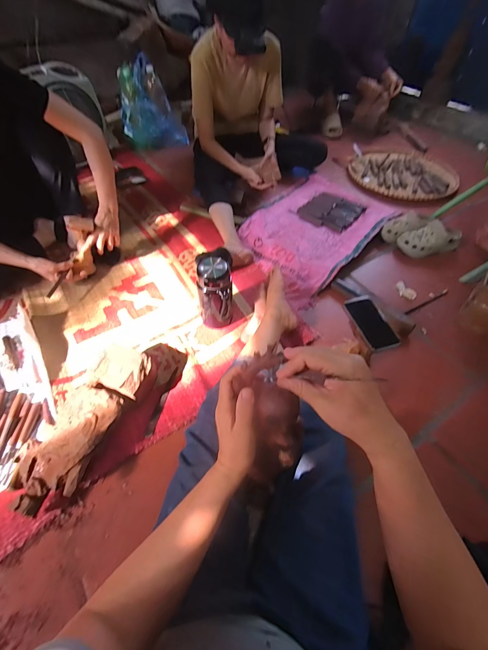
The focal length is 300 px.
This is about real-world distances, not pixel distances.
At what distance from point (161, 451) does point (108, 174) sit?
843 mm

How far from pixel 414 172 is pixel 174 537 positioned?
1.725m

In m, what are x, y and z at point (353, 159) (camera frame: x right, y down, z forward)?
(0.547, -0.826, 1.508)

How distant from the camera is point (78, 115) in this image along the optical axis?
2.842 ft

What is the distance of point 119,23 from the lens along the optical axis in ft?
4.780

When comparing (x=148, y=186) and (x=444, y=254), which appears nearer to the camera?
(x=444, y=254)

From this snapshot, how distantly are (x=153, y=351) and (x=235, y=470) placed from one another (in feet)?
1.858

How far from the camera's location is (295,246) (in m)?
1.121

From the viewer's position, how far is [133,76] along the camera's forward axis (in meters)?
1.372

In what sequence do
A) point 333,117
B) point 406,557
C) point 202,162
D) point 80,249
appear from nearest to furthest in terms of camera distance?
point 406,557 → point 80,249 → point 202,162 → point 333,117

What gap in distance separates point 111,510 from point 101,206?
0.855 m

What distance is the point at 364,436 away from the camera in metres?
0.283

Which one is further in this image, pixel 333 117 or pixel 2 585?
pixel 333 117

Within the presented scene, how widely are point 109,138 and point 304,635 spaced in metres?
1.888

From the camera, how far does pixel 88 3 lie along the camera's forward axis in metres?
1.378

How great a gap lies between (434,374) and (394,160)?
51.18 inches

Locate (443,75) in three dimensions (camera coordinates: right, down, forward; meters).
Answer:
(1.141, -1.431, 1.732)

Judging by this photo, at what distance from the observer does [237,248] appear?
1.034 m

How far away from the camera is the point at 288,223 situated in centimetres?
120.4

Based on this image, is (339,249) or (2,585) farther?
(339,249)

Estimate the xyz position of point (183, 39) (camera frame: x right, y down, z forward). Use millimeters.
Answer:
(-304, -1422, 1505)

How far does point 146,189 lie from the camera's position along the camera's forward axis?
4.514 feet

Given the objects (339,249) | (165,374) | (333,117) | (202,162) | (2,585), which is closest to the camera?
(2,585)
